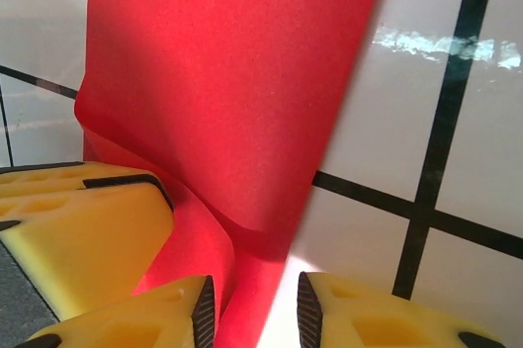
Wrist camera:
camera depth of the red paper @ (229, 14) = 9.3 centimeters
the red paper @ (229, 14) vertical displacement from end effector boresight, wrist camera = 6.0 centimeters up
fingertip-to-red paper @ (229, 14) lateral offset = 0.6 centimeters to the left
